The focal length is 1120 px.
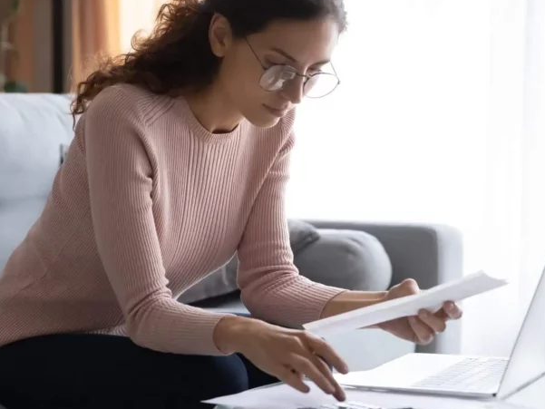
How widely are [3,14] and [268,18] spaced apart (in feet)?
7.74

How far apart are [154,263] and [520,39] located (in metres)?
1.72

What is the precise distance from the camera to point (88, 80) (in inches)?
60.0

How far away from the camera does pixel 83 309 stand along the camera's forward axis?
4.86 ft

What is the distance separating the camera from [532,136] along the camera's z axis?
9.11 ft

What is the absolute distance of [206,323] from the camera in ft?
4.12

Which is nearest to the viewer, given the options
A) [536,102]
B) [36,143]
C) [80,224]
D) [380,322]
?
[380,322]

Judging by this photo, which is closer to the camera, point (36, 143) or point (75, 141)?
point (75, 141)

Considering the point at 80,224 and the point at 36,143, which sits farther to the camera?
the point at 36,143

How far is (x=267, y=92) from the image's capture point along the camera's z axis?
1.38 metres

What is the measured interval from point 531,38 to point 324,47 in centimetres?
152

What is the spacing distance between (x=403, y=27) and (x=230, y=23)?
1.61 metres

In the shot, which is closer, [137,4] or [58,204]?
[58,204]

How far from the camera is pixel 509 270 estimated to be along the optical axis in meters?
2.84

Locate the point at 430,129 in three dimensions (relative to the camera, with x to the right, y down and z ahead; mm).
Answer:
(412, -197, 2954)

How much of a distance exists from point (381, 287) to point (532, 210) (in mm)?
770

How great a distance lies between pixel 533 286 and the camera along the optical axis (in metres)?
2.79

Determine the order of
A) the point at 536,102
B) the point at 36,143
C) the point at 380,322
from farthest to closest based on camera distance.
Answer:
the point at 536,102, the point at 36,143, the point at 380,322

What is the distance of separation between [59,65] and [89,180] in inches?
81.6

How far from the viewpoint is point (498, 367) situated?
1.34 m

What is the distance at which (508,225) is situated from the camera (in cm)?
284

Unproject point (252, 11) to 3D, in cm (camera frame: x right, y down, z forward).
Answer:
(-2, -24, 138)

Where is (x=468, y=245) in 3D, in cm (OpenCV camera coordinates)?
(50, 11, 292)
